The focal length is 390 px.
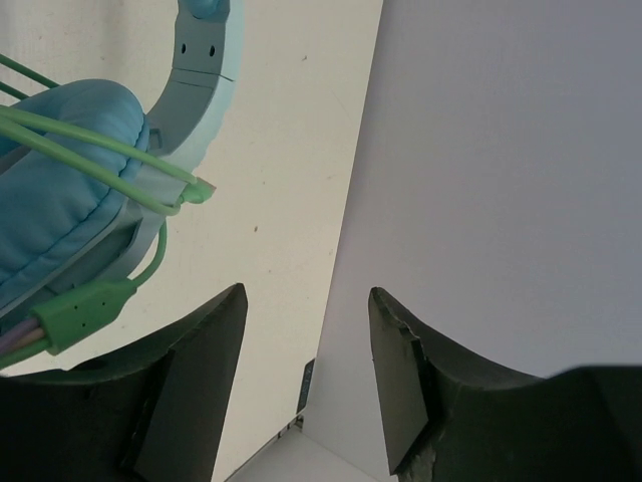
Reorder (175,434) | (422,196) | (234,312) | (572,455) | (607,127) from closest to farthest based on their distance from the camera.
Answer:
1. (572,455)
2. (175,434)
3. (234,312)
4. (607,127)
5. (422,196)

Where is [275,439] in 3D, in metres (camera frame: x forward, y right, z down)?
(0.729, -0.086, 0.359)

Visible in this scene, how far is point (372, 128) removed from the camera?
2.001 feet

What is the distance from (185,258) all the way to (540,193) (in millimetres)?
443

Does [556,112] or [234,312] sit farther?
[556,112]

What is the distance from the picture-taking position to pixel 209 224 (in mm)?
401

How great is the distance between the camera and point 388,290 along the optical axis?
25.10 inches

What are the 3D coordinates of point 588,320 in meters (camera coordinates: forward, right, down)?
(0.501, 0.344, 0.095)

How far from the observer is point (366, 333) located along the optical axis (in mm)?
671

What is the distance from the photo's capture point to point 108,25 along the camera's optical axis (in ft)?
0.87

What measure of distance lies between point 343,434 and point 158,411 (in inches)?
29.11

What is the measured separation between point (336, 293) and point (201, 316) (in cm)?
58.9

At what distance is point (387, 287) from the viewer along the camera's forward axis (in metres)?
0.64

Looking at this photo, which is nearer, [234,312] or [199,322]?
[199,322]

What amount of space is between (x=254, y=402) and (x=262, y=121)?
0.40 metres

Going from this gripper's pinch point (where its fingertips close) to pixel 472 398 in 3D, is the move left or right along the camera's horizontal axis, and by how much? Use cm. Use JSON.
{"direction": "right", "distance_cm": 2.5}

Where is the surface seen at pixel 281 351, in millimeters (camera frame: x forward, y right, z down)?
(606, -62, 162)

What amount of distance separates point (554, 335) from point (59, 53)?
605 millimetres

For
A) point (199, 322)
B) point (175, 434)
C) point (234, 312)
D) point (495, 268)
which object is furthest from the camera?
point (495, 268)

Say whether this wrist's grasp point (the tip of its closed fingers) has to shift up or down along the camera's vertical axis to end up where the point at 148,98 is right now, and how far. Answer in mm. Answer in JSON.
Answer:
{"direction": "up", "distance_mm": 133}

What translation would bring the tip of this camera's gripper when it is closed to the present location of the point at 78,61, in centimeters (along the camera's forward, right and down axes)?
(10.8, -15.5, -13.9)

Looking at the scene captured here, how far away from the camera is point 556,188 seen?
49.7 cm

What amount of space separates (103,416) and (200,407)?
0.04 metres

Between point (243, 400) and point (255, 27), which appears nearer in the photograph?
point (255, 27)

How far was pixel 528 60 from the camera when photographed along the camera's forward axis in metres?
0.49

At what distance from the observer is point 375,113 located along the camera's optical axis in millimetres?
605

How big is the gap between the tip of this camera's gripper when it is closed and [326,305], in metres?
0.56
